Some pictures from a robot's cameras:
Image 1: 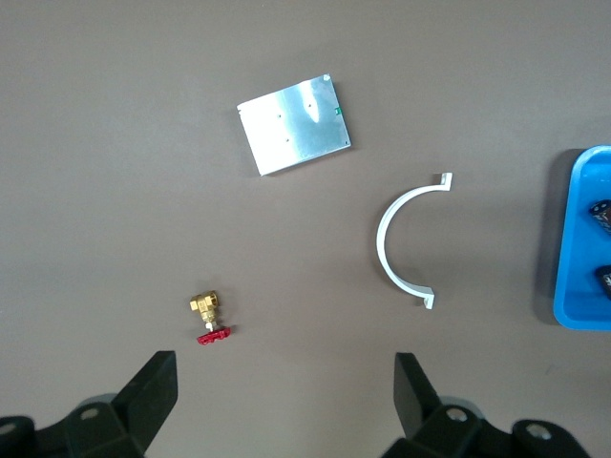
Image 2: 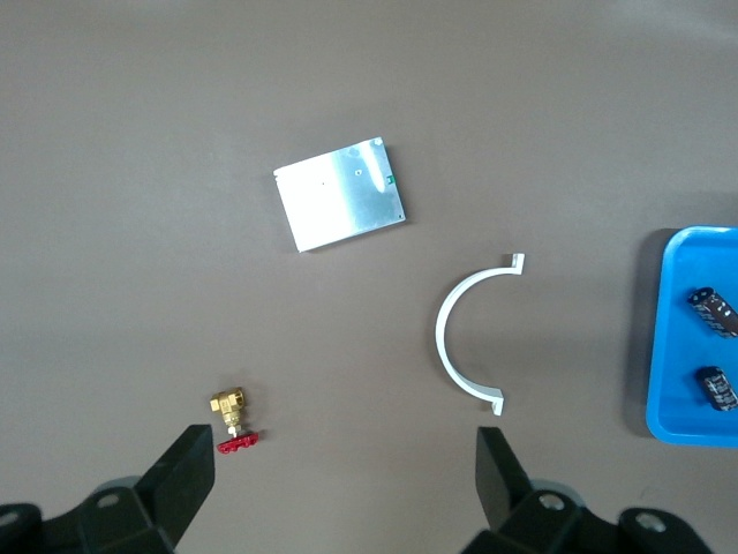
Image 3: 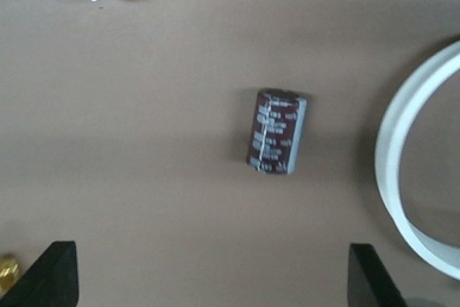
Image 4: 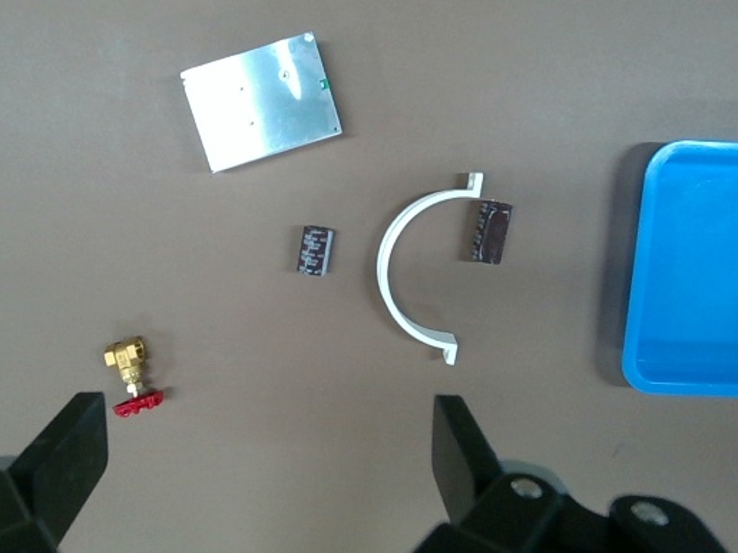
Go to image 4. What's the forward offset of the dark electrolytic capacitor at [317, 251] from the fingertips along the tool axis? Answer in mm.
392 mm.
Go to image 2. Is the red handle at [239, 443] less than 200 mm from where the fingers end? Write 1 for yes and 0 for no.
0
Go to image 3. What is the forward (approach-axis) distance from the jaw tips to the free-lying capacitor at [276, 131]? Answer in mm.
107 mm.
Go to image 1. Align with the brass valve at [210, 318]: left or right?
Left.
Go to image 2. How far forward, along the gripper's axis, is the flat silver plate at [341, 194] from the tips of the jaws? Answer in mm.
361 mm.
